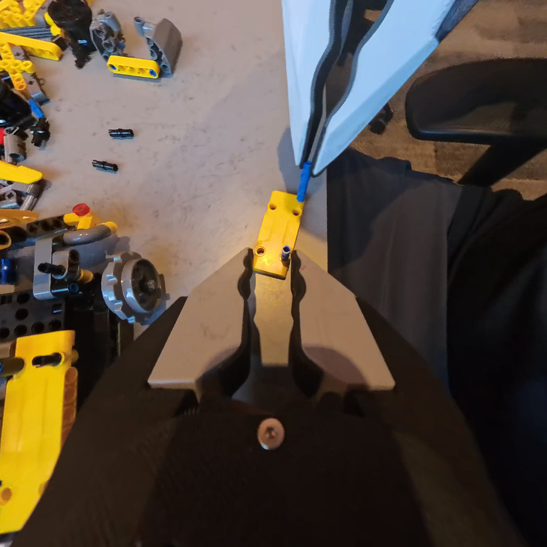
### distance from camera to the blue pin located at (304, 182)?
It's 5.2 inches away.

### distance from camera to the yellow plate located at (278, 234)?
It's 5.9 inches away.

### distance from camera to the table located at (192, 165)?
It's 6.7 inches away.

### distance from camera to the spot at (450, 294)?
It's 8.7 inches away.

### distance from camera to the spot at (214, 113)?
It's 7.1 inches away.

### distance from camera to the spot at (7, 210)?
It's 4.3 inches away.

